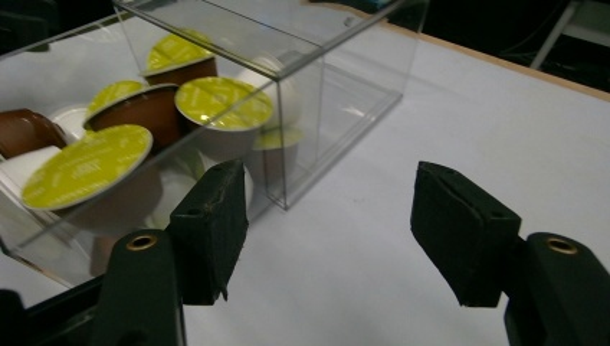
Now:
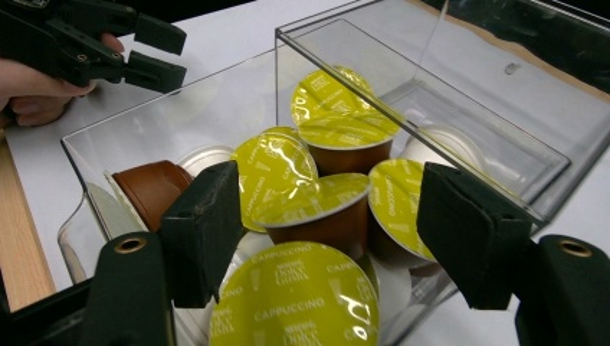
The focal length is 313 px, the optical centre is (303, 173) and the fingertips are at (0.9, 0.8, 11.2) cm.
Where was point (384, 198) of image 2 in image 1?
[190, 97]
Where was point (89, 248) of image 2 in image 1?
out of view
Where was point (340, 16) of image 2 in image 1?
out of view
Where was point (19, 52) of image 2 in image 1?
out of view
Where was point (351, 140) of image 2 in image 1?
[174, 66]
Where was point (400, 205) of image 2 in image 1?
[201, 100]
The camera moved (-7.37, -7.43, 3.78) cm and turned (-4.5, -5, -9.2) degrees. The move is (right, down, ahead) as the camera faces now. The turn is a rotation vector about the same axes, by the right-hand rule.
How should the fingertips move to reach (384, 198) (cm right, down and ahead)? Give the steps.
In image 1: (190, 97)
Lens distortion: small
Without the rotation = (190, 97) rotated by (4.5, 5, 9.2) degrees = (233, 58)
Shift in x = 233 − 384 = -151 px
Pixels from centre = 233 − 303 = -70 px
Depth = (focal length × move right − pixels from centre × move ahead) ÷ shift = (313 × (-7.37) − (-70) × 3.78) ÷ (-151) = (-2306.81 − (-264.6)) ÷ (-151) = -2042.21 ÷ (-151) = 13.5 cm
Right of the camera = (x − centre x) × depth ÷ focal length = (384 − 303) × 13.5 ÷ 313 = 3.5 cm
Down from the camera = (y − centre y) × depth ÷ focal length = (198 − 173) × 13.5 ÷ 313 = 1.1 cm
From the fingertips = (right, down, depth) − fingertips = (3.5, 1.1, 13.5) − (0.9, 0.8, 11.2) = (2.6, 0.3, 2.3) cm
Would closing now pinch that exact spot? no
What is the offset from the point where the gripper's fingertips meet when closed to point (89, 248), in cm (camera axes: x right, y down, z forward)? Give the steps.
In image 1: out of view, so can't triangulate
Estimated depth ≈ 11.4 cm
Right of the camera = (x − centre x) × depth ÷ focal length = (89 − 303) × 11.4 ÷ 313 = -7.8 cm
Down from the camera = (y − centre y) × depth ÷ focal length = (248 − 173) × 11.4 ÷ 313 = 2.7 cm
From the fingertips = (right, down, depth) − fingertips = (-7.8, 2.7, 11.4) − (0.9, 0.8, 11.2) = (-8.7, 1.9, 0.2) cm
Would closing now pinch that exact spot? no
